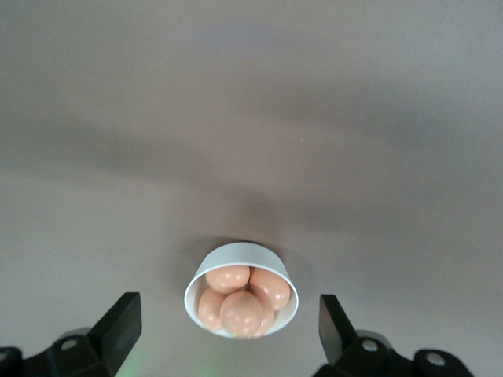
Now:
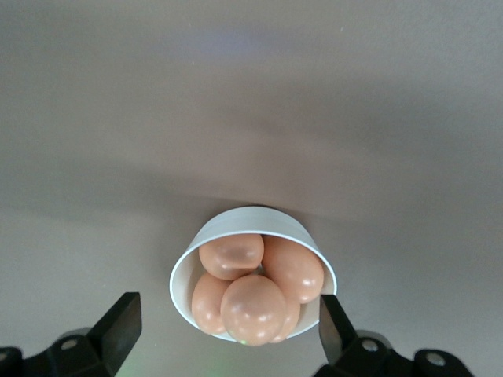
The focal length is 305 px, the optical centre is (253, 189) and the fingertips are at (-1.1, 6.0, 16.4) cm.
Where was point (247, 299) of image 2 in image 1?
[237, 307]
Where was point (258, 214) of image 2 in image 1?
[247, 249]
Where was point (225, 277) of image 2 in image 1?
[223, 292]
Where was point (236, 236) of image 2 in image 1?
[231, 266]
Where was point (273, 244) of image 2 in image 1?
[256, 271]
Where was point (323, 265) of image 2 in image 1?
[289, 287]
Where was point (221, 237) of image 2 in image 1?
[221, 267]
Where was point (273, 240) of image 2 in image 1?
[256, 269]
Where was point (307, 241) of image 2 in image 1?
[279, 270]
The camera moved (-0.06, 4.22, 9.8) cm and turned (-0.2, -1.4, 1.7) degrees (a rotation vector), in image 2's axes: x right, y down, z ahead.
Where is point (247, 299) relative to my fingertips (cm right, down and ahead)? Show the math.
In image 1: (237, 307)
Lens distortion: small
Without the rotation = (237, 307) rotated by (0.2, 1.4, -1.7) degrees = (248, 306)
Disparity in y = 306 - 299 = 7 px, too small to triangulate
Depth by eye ≈ 18.4 cm
Right of the camera = (x - centre x) · depth / focal length = (247 - 253) · 18.4 / 305 = -0.4 cm
Down from the camera = (y - centre y) · depth / focal length = (299 - 189) · 18.4 / 305 = 6.6 cm
Offset = (right, down, depth) - fingertips = (-0.4, 6.6, 18.4) - (-1.1, 6.0, 16.4) = (0.7, 0.6, 2.0) cm
Would closing now pinch that exact spot? no
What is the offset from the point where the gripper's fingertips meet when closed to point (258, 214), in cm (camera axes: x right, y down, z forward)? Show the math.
In image 1: (247, 249)
Lens distortion: small
Without the rotation = (247, 249) rotated by (0.2, 1.4, -1.7) degrees = (256, 248)
Disparity in y = 248 - 214 = 34 px
Pixels from centre = 248 - 189 = 59 px
Depth = (focal length · move down - pixels from centre · move ahead) / disparity = (305 · 4.22 - 59 · 9.8) / 34 = (1287.1 - 578.2) / 34 = 708.9 / 34 = 20.8 cm
Right of the camera = (x - centre x) · depth / focal length = (258 - 253) · 20.8 / 305 = 0.3 cm
Down from the camera = (y - centre y) · depth / focal length = (214 - 189) · 20.8 / 305 = 1.7 cm
Offset = (right, down, depth) - fingertips = (0.3, 1.7, 20.8) - (-1.1, 6.0, 16.4) = (1.4, -4.3, 4.4) cm
Would closing now pinch that exact spot? no
